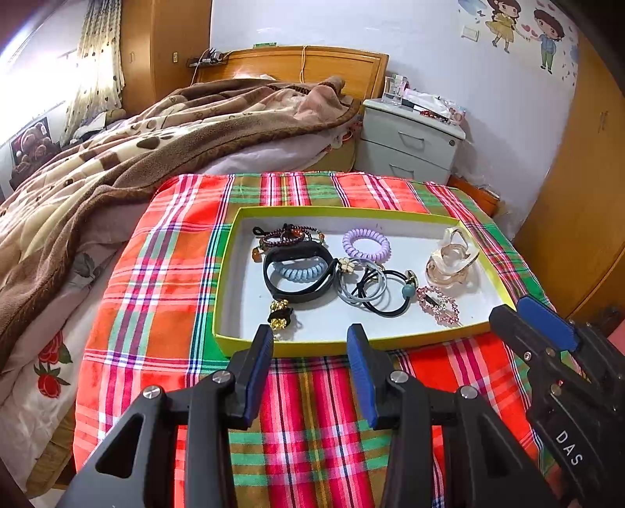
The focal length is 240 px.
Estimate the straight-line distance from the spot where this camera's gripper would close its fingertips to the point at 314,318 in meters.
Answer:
0.064

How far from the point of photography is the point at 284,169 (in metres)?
0.590

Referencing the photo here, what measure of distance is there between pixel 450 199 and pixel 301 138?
1.393ft

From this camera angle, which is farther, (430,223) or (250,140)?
(250,140)

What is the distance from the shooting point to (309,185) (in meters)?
0.339

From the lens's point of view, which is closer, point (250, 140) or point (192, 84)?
point (250, 140)

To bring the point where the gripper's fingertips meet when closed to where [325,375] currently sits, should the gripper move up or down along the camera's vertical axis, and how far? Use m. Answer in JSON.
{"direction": "down", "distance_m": 0.043}

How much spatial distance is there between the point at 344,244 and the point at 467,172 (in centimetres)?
107.1

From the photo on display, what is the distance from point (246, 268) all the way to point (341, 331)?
0.108m

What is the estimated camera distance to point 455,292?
22.7cm

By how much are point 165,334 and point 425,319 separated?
22.9 cm

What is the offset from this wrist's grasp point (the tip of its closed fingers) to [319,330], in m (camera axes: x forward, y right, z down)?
(0.057, 0.009, 0.015)

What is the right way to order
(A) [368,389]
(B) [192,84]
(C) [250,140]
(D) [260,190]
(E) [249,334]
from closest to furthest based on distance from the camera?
(A) [368,389] → (E) [249,334] → (D) [260,190] → (C) [250,140] → (B) [192,84]

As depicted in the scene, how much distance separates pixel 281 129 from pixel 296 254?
481mm

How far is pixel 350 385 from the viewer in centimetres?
15.9

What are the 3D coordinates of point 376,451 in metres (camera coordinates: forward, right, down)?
(0.125, 0.046, 0.126)

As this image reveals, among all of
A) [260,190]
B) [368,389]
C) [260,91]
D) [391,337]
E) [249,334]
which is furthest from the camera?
[260,91]

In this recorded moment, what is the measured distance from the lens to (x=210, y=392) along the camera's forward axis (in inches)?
2.63

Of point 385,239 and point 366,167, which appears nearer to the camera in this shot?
point 385,239

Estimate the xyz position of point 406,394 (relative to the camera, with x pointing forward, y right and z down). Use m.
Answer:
(0.067, 0.032, 0.042)

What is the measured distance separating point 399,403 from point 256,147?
1.883 ft

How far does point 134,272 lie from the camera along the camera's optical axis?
0.672 ft

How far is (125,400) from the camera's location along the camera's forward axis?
0.122 meters

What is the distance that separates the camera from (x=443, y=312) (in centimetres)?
20.7

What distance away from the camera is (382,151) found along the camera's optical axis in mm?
832

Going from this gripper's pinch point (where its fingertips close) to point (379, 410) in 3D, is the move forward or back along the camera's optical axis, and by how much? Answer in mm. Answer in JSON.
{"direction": "back", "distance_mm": 65}

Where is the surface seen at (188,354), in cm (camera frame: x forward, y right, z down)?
(16.0, -9.3, 6.6)
